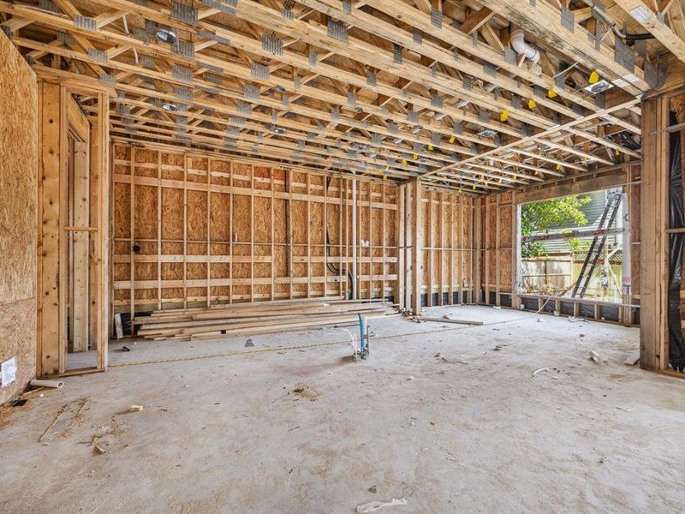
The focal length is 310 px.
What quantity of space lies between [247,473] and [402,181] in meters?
8.41

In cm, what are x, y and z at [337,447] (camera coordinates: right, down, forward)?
(-3, 153, 252)

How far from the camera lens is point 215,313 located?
6.85 metres

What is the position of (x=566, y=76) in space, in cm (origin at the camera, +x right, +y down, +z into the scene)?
(334, -268, 453)

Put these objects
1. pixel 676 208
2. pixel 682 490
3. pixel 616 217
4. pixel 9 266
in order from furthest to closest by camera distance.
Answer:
pixel 616 217 > pixel 676 208 > pixel 9 266 > pixel 682 490

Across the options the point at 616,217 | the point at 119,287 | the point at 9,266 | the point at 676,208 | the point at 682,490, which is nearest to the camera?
the point at 682,490

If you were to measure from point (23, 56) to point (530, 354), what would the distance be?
8.03m

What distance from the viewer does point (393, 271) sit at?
32.2ft

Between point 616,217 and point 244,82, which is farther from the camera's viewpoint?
point 616,217

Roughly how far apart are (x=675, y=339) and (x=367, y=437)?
15.1ft

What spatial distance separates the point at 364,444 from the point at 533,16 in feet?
14.2

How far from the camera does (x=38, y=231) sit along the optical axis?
4.14 metres

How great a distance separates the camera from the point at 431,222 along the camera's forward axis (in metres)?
10.5

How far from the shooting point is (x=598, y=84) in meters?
4.22

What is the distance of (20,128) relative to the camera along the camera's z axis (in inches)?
144

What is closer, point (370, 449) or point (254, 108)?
point (370, 449)

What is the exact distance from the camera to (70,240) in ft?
18.0

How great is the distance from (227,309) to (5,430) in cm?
423

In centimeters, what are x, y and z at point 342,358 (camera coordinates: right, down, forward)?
(0, 161, 497)

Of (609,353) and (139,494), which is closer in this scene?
(139,494)

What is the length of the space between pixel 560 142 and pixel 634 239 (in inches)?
129

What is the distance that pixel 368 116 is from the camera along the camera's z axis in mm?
5665

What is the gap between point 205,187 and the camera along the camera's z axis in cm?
735
